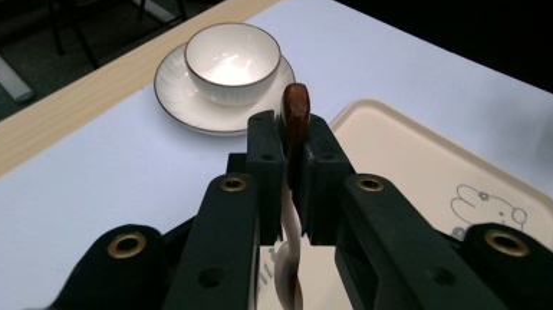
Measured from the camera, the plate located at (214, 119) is 39 cm away.
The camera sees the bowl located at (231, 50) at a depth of 41 cm.
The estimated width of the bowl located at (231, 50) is 11 cm.
